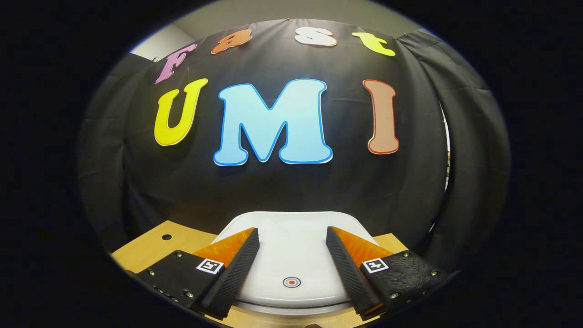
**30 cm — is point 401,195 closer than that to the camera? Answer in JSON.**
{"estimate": false}

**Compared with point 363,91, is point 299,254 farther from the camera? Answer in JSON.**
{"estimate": false}

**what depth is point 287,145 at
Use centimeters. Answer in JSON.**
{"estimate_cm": 37.7}

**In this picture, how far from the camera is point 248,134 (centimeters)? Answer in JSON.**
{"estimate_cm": 37.8}

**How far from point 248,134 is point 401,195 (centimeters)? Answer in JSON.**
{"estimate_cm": 60.8}

